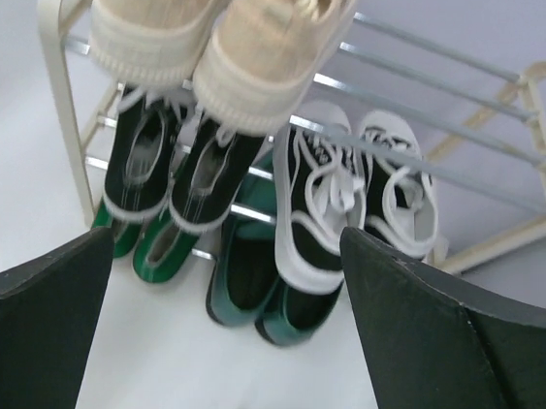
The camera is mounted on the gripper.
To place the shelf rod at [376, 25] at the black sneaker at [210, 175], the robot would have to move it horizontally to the left in the image.
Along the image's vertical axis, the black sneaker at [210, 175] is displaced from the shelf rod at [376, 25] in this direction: down.
